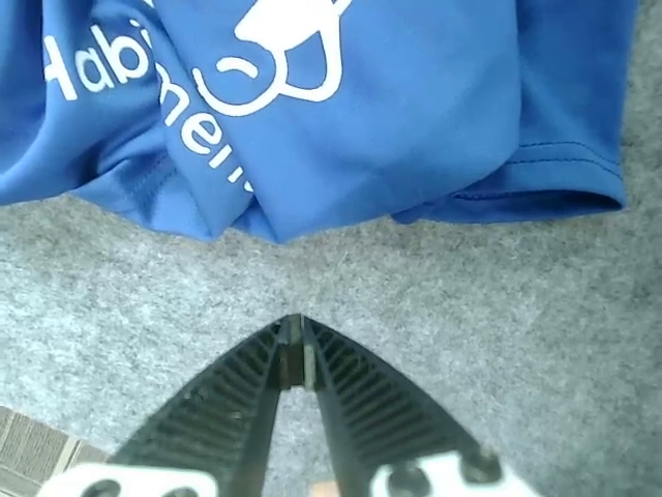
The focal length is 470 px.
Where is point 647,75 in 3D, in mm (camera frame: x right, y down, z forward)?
(117, -65, 172)

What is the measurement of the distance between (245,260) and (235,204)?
0.121ft

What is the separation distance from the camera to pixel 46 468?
111.8cm

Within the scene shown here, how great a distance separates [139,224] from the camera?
0.621 feet

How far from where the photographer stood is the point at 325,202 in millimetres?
156

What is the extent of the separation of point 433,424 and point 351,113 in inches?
3.64

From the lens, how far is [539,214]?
18.4 cm

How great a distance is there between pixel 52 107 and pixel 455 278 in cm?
16.0

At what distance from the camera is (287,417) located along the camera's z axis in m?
0.225

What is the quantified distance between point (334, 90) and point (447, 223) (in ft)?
0.262

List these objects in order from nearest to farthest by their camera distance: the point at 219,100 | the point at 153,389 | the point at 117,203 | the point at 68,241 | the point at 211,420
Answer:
the point at 211,420, the point at 219,100, the point at 117,203, the point at 68,241, the point at 153,389

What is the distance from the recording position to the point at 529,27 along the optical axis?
0.163 metres

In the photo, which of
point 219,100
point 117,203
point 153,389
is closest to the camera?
point 219,100

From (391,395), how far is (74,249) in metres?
0.169

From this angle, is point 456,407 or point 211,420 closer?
point 211,420

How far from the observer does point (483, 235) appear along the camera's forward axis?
7.58 inches

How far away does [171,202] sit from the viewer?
18.5cm

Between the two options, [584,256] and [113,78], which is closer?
[113,78]

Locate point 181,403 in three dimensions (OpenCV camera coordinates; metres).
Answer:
(-0.029, 0.029, 0.090)

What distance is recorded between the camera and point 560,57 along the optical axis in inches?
6.51

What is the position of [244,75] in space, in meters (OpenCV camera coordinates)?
(-0.026, -0.053, 0.142)

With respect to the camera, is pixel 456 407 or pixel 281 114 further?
pixel 456 407

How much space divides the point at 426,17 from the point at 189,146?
8.4 centimetres
